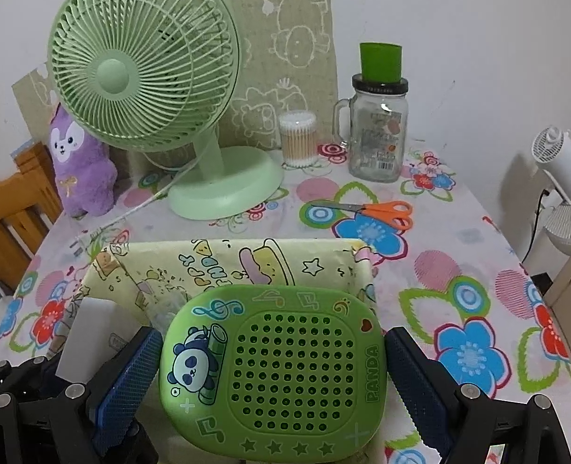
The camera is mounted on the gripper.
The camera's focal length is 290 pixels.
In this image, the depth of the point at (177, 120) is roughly 9.8 inches.
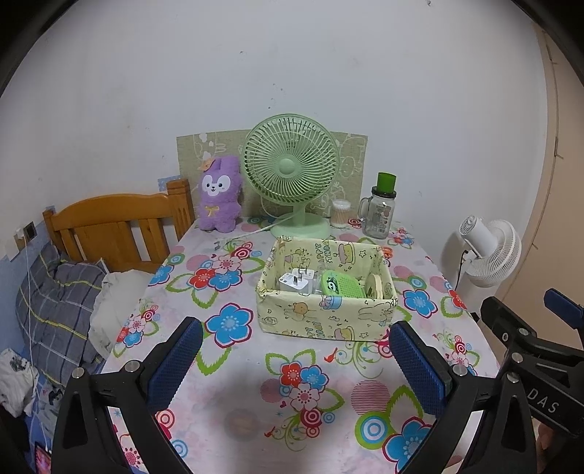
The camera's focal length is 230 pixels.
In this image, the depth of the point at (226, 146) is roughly 23.8 inches.
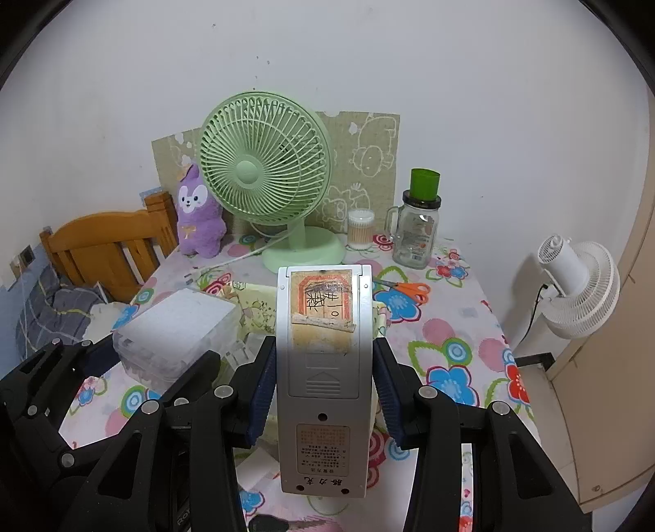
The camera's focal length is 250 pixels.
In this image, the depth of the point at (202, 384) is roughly 4.2 inches.
